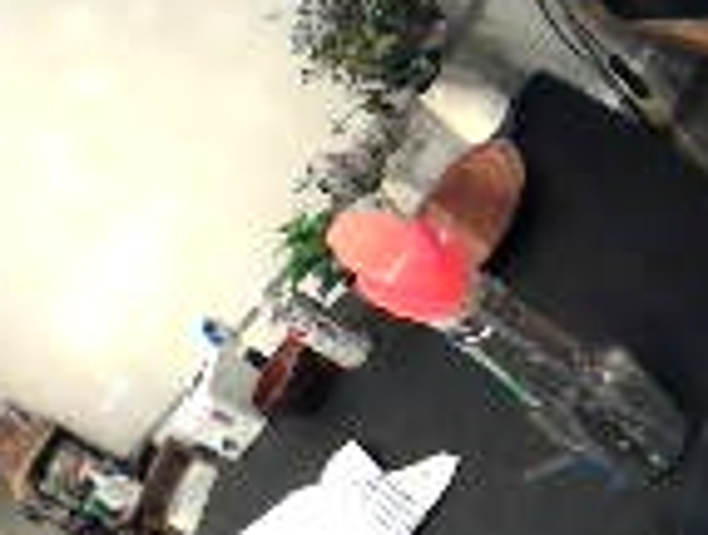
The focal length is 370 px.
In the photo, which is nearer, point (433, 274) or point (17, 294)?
point (433, 274)

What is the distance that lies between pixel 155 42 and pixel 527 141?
72.0 centimetres

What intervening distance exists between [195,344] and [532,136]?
110.8 centimetres

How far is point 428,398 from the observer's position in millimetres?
491

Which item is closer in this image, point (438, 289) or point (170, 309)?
point (438, 289)

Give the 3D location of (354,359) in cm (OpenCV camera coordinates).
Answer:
(0.5, 16.1, 67.5)

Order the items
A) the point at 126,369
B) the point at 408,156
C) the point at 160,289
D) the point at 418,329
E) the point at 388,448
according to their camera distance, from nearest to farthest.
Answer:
the point at 388,448 → the point at 418,329 → the point at 408,156 → the point at 160,289 → the point at 126,369

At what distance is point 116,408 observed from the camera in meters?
1.541

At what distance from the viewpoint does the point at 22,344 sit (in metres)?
1.348

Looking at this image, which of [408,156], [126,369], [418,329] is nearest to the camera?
[418,329]

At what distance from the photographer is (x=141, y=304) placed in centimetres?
108.7

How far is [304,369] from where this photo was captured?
70.5 centimetres

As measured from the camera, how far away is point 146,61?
646mm

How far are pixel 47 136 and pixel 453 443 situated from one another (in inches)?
43.68

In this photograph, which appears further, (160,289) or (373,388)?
(160,289)

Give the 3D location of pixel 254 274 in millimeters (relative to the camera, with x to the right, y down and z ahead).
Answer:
(-258, 22, 983)

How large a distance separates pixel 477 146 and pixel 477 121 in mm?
42

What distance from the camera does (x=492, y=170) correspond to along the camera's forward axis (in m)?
0.585

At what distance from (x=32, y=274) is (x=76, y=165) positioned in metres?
0.615

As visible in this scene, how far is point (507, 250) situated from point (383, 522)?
0.358 meters

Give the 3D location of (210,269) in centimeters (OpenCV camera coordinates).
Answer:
(-38.7, 1.0, 98.2)

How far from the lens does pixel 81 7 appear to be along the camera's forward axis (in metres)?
0.552

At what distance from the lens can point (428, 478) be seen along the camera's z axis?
0.386m
